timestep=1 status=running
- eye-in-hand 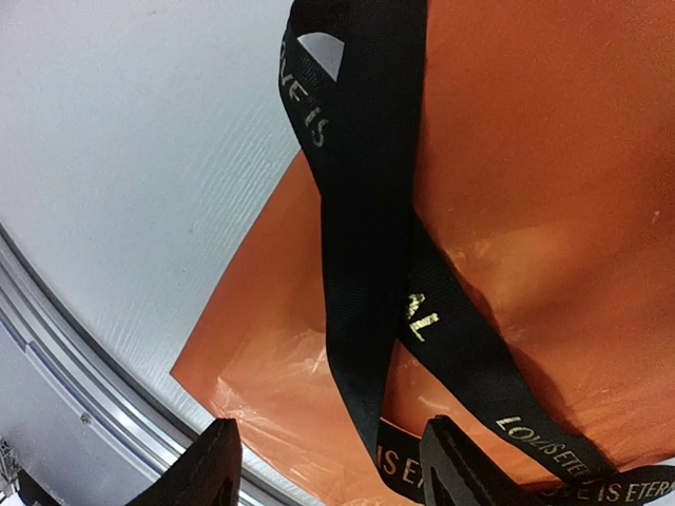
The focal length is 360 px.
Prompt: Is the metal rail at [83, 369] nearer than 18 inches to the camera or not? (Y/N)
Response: Y

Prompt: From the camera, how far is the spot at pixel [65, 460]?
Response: ~12.6 inches

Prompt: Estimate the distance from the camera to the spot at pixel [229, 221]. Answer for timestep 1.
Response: ~6.5 inches

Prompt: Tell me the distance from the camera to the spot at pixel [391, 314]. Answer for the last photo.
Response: ~3.9 inches

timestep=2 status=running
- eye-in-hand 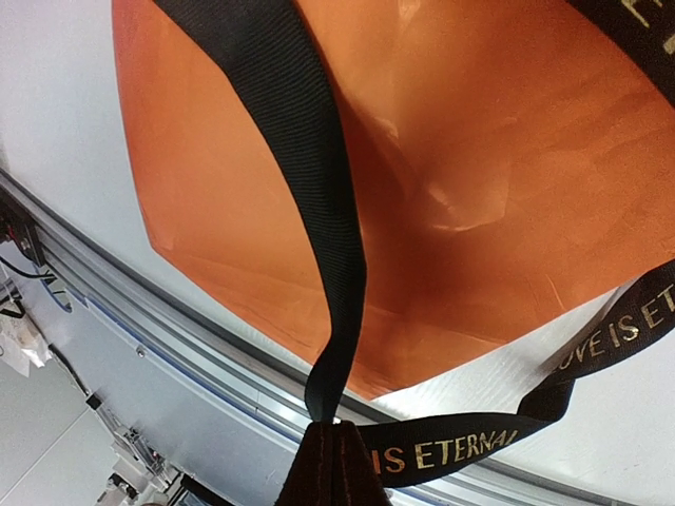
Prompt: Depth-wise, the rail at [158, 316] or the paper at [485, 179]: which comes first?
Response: The paper

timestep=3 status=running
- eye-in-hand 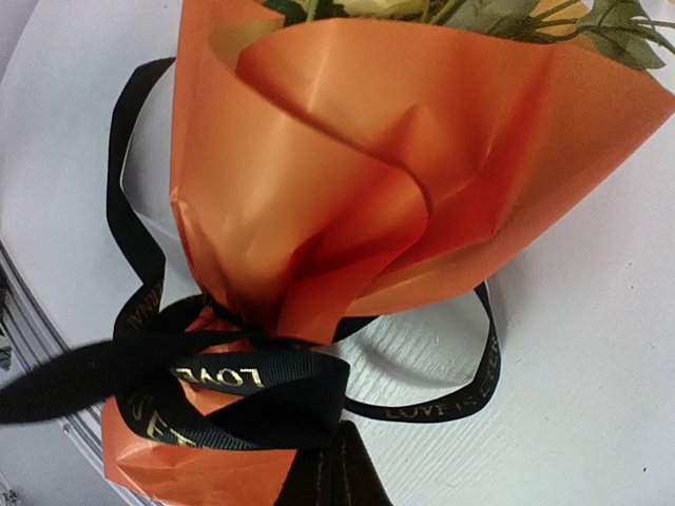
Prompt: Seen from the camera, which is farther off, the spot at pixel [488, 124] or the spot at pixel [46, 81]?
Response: The spot at pixel [46, 81]

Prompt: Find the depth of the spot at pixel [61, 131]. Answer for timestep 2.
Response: ~8.3 inches

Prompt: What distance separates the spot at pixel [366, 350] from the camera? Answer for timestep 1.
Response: ~4.2 inches

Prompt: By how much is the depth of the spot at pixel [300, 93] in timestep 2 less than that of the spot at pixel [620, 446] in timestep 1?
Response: 1.1 inches

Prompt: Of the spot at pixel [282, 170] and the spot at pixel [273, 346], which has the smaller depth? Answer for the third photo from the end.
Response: The spot at pixel [273, 346]

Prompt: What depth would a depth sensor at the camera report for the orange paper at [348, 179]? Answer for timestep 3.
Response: ~4.4 inches

